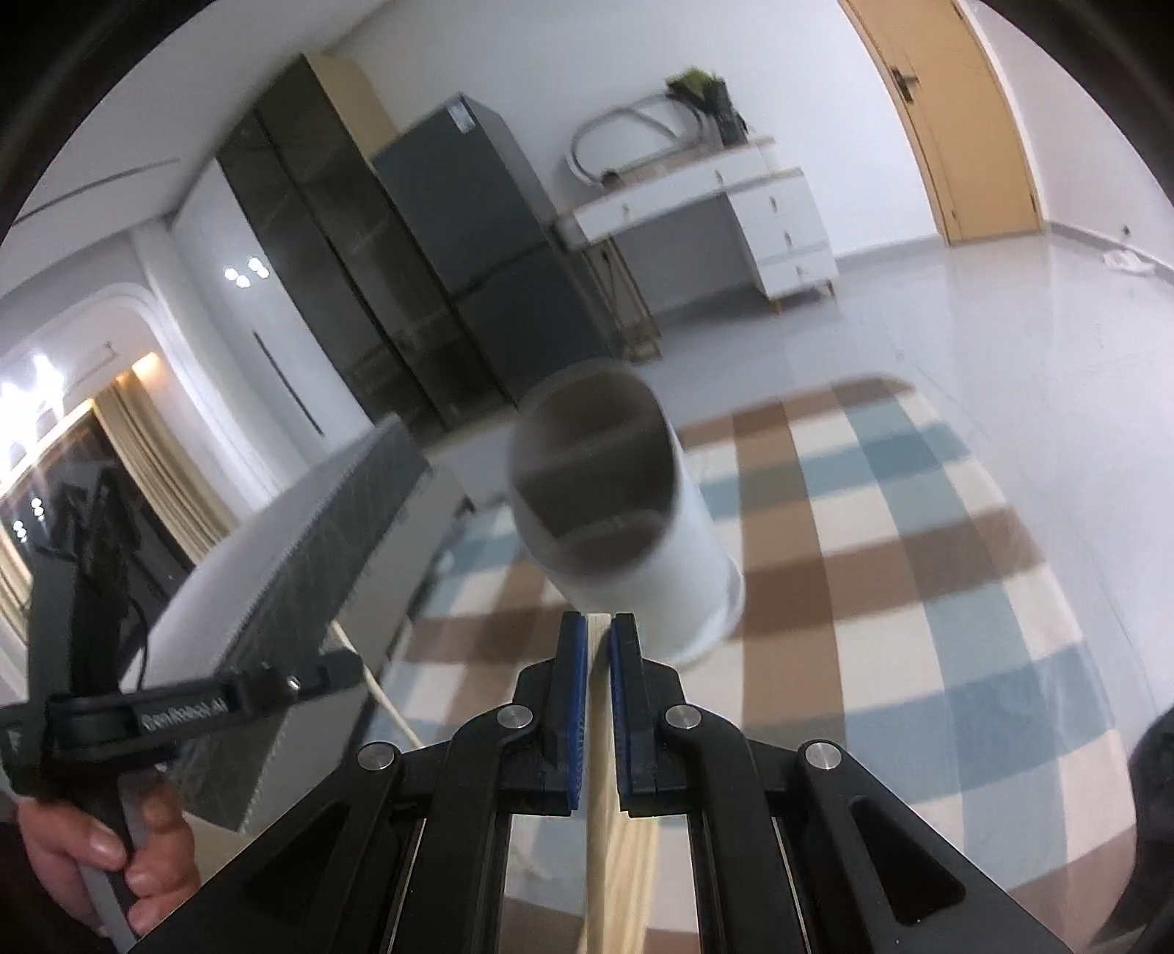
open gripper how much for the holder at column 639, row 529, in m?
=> 0.104 meters
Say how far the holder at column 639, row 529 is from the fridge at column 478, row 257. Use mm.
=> 1697 millimeters
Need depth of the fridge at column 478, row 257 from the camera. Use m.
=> 1.528 meters
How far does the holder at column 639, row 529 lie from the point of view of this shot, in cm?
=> 24.4 centimeters
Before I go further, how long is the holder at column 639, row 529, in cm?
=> 21.1 centimeters
